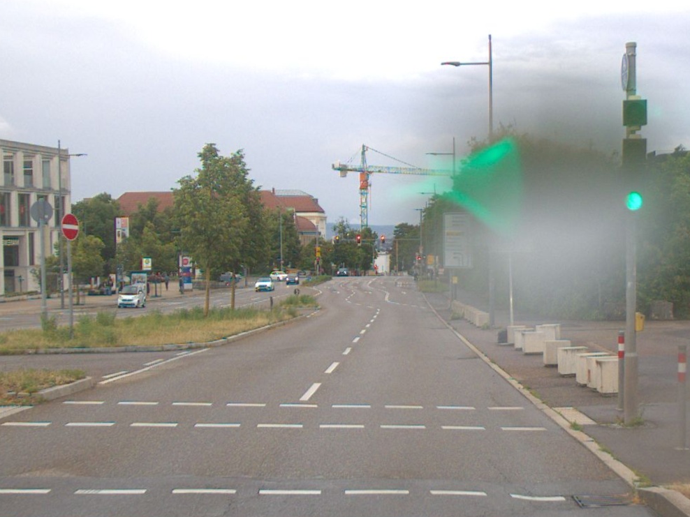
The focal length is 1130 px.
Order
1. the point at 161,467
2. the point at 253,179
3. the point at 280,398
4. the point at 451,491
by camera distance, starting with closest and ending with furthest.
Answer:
the point at 451,491, the point at 161,467, the point at 280,398, the point at 253,179

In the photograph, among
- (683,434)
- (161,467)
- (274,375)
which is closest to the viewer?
(161,467)

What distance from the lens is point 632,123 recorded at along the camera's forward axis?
1245cm

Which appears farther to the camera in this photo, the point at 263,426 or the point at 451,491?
the point at 263,426

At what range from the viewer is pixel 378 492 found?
8585 mm

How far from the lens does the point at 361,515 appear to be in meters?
7.78

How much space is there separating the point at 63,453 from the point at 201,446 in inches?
51.6

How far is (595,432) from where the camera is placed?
1203 centimetres

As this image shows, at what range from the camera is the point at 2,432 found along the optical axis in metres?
12.1

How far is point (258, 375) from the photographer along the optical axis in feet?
65.7

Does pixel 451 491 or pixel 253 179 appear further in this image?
pixel 253 179

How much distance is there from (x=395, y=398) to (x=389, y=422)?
109 inches

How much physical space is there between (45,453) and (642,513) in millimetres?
5536

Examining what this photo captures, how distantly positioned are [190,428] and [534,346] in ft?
50.7

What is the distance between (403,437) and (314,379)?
7520mm

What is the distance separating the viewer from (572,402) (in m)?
15.5

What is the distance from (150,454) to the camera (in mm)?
10551

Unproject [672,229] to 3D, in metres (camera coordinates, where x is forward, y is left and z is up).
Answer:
(46.42, -13.68, 1.16)

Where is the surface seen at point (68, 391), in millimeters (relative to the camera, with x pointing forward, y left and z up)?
(15940, 3818, -1761)

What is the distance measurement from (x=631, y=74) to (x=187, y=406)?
269 inches

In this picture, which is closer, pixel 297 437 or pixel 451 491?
pixel 451 491

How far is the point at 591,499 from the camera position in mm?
8505

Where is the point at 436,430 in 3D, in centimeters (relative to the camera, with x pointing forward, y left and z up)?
(1237, -101, -181)
